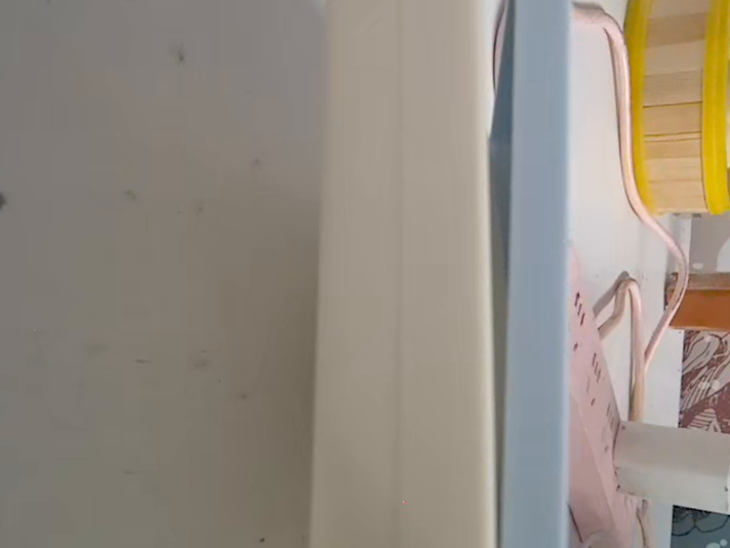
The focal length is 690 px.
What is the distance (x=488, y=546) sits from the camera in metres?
0.067

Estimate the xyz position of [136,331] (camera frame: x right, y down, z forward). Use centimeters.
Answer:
(-4.4, 1.1, 13.7)

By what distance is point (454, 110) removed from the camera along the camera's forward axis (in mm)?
78

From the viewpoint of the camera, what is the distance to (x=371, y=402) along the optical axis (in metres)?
0.070

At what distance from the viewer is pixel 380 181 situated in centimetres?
7.6

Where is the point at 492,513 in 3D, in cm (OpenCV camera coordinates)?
(1.3, 2.3, 6.8)

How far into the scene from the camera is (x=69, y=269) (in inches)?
4.95

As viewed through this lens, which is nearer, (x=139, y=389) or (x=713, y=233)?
(x=139, y=389)

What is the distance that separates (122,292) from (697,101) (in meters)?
0.419

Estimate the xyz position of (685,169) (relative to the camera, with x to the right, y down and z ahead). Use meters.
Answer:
(0.221, -0.065, 0.467)

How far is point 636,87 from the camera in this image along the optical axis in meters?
0.464

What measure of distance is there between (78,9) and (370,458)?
0.099m

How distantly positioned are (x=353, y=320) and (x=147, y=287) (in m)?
0.079

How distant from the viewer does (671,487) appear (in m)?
0.357

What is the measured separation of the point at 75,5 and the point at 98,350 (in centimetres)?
5.7

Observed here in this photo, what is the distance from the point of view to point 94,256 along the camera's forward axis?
0.130m

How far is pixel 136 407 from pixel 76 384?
1.4cm

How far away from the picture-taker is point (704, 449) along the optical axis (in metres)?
0.341

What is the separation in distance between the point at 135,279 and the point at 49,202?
0.021 meters
